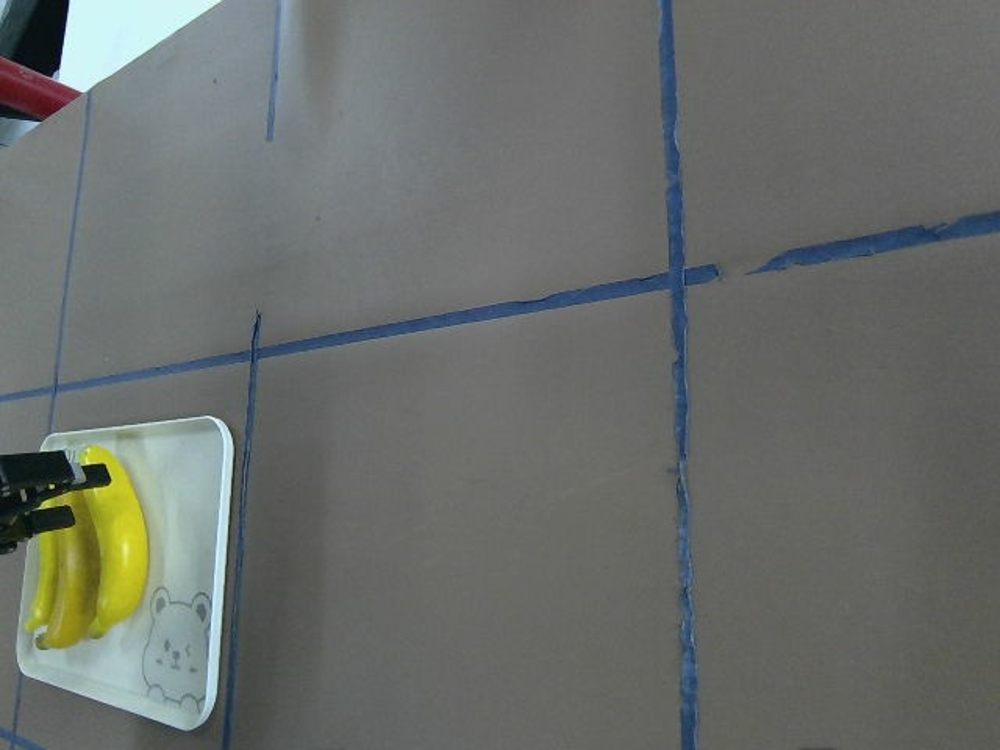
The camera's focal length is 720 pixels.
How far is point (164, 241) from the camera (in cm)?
77.5
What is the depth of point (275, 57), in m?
0.699
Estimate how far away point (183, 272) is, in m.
0.743
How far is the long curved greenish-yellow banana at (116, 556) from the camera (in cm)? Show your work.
Real span ≈ 16.9 cm
Opposite edges: (112, 454), (119, 621)
Apparent span = √((119 − 112)² + (621 − 454)²) = 167 px
Distance = focal length × real span ÷ apparent span = 720 × 16.9 ÷ 167 = 72.9 cm
